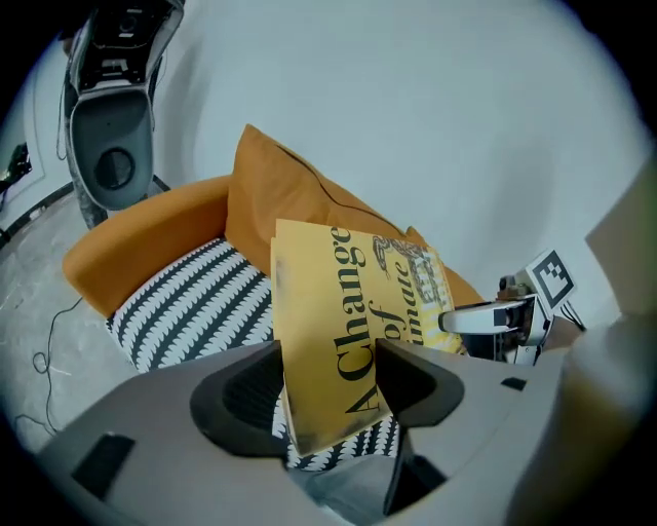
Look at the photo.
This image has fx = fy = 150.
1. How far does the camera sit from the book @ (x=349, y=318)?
9.8 centimeters
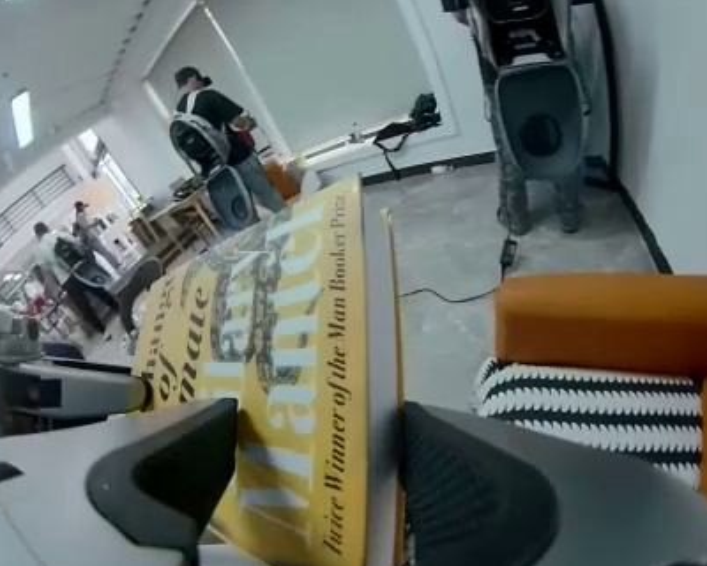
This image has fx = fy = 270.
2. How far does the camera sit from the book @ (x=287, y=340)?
9.2 centimeters
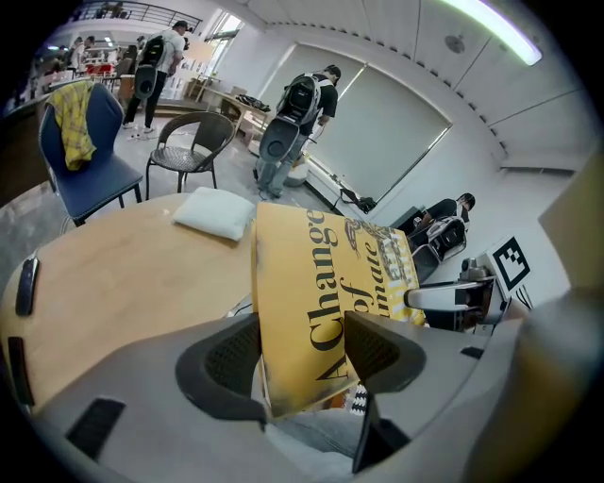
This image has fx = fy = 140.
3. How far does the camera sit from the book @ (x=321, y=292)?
9.9 centimeters
